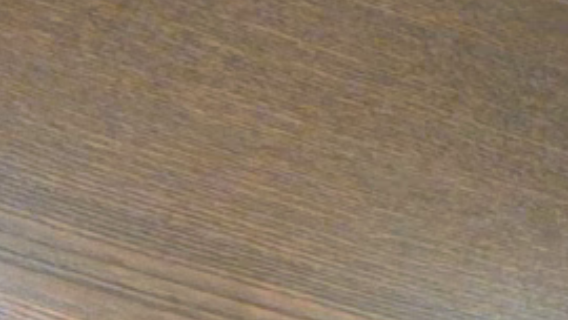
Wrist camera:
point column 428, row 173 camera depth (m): 0.268
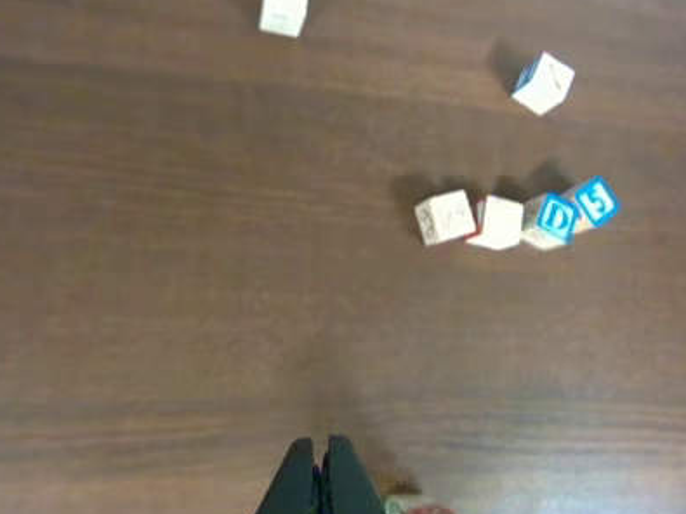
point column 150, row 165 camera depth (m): 0.391
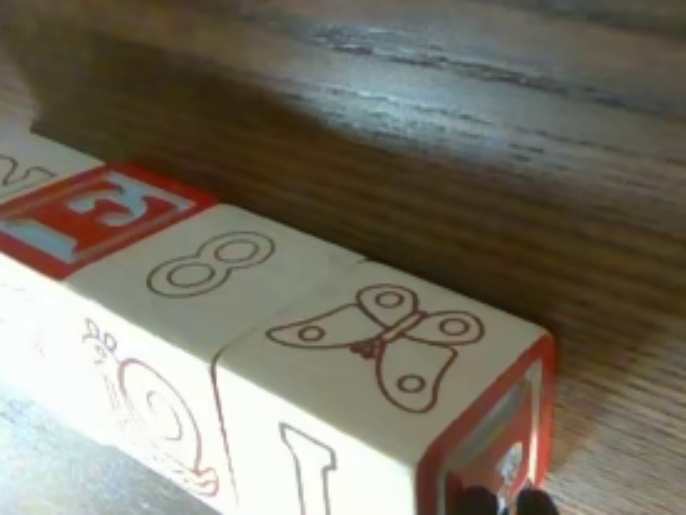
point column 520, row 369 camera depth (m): 0.098
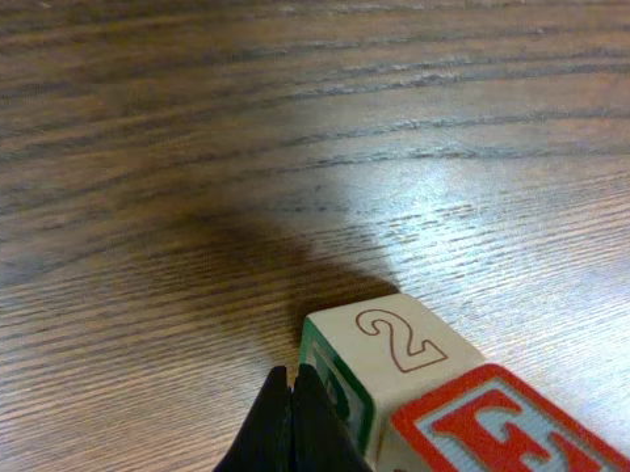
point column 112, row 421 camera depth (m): 0.093
